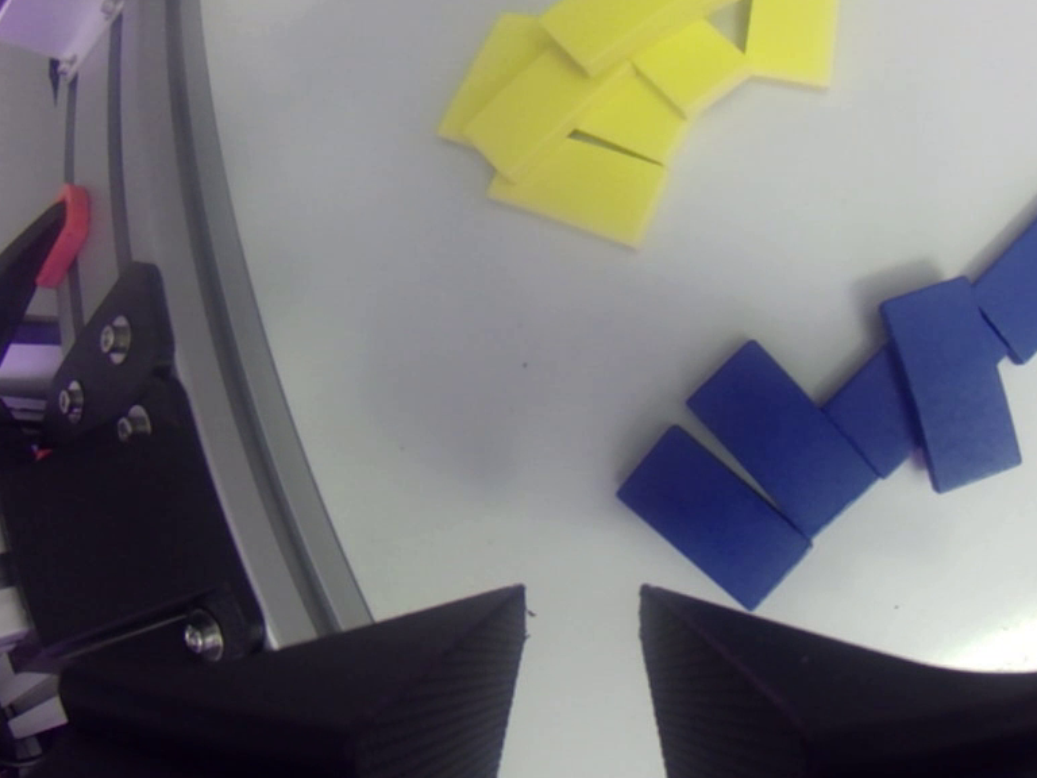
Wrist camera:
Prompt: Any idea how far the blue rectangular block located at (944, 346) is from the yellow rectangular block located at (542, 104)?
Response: About 108 millimetres.

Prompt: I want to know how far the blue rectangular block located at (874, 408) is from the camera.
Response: 123 millimetres or so.

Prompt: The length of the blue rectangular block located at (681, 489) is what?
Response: 42 millimetres end to end.

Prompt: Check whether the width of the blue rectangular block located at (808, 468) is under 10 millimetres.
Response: No

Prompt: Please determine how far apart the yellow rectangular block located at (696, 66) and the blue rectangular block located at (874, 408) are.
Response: roughly 88 millimetres

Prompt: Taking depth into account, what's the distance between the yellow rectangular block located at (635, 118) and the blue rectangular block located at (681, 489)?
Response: Straight line: 88 millimetres.

